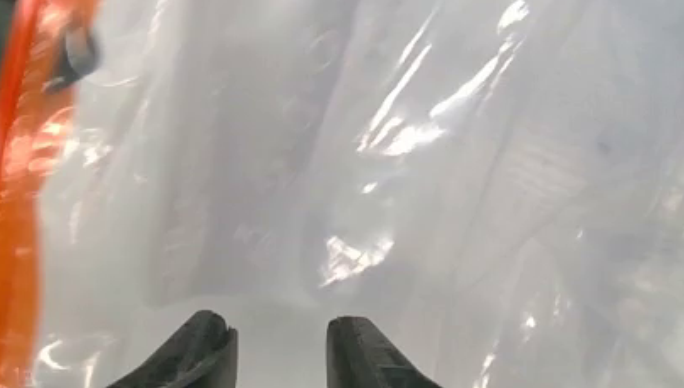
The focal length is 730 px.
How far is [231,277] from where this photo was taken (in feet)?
1.015

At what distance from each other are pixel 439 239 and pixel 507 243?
0.032 meters

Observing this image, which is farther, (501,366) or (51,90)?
(501,366)

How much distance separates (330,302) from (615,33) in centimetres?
16.9

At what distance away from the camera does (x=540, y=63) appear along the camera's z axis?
1.120 feet

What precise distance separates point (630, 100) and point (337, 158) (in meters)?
0.126

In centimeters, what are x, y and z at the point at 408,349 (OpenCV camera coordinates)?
(3.1, 7.3, 34.2)

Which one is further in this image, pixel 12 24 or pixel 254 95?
pixel 254 95

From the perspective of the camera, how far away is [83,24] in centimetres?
15.9

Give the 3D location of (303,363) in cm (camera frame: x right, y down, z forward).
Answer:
(-1.7, 7.3, 30.8)

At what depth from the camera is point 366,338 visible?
12.3 cm

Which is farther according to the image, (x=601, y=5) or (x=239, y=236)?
(x=601, y=5)

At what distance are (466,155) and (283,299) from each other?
4.40 inches

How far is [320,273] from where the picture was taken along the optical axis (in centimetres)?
30.2

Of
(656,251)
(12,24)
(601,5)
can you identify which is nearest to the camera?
(12,24)

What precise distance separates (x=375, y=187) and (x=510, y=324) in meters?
0.086

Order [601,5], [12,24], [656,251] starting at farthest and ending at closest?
[601,5] > [656,251] > [12,24]

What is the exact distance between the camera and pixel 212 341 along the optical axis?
12.1 centimetres

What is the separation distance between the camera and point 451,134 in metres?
0.353

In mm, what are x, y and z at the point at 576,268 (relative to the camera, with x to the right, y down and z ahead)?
(98, 32, 314)

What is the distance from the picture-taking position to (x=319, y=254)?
0.994 ft

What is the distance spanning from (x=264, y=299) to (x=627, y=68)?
18.3 centimetres

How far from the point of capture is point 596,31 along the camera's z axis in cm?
33.2
